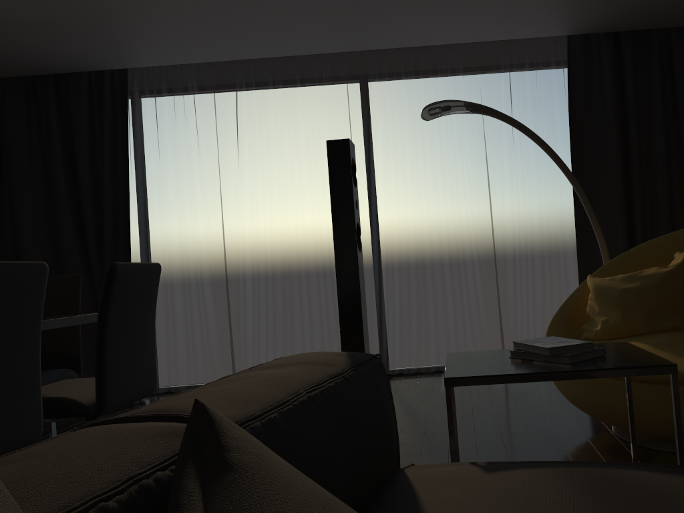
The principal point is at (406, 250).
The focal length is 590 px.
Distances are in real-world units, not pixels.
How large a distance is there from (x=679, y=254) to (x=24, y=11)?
3.92 metres

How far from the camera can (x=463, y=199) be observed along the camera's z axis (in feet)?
15.7

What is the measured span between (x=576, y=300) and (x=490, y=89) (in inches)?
86.7

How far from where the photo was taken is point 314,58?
15.9 ft

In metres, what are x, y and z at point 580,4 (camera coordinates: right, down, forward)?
(1.14, -1.61, 3.85)

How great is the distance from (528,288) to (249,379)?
3.91 m

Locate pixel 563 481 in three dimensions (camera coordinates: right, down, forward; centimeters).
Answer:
(29, 43, 109)

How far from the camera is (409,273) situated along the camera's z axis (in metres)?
4.76

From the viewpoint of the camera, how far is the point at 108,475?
0.63 metres

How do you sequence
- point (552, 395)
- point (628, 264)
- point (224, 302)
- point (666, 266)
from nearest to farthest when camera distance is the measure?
point (666, 266), point (628, 264), point (552, 395), point (224, 302)

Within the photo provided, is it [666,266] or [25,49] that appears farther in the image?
[25,49]

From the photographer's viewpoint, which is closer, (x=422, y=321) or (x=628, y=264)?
(x=628, y=264)

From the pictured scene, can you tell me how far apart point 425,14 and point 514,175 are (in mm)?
1527

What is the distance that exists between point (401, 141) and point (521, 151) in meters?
0.98

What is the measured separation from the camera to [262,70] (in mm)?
4808

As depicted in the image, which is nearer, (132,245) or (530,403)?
(530,403)

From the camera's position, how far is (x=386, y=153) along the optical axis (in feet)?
15.8

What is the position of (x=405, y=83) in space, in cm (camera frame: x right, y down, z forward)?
(-1, -138, 487)

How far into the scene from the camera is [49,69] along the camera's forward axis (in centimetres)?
428

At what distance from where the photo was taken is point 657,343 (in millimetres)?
2631

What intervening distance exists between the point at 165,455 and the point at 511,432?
8.17ft

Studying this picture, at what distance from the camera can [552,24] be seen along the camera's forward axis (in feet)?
13.6

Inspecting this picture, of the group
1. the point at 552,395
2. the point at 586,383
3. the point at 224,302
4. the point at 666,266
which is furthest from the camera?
the point at 224,302
